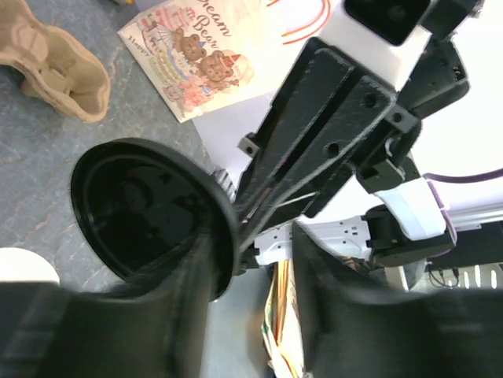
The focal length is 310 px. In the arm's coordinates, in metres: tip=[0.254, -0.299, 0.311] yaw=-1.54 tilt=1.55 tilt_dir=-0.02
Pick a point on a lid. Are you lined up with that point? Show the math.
Lid: at (142, 197)
Spot straight below the gripper: (145, 254)
Gap right in the image ≈ -0.030 m
Gap up in the image ≈ 0.015 m
Image right, in the arm's axes = (cos(yaw), sin(yaw)) = (cos(-1.54), sin(-1.54)) = (0.031, -1.000)
Image up, in the arm's axes = (-sin(yaw), cos(yaw)) = (1.000, 0.031)
Move = gap right × image right + gap up × image up = -0.030 × (0.031, -1.000) + 0.015 × (1.000, 0.031) = (0.014, 0.030) m
Goal = tip + move = (0.254, -0.299) + (0.014, 0.030) = (0.268, -0.269) m
Length of the move = √(0.014² + 0.030²) = 0.033 m
Lined up (within 0.02 m)? 0.033 ≥ 0.02, so no
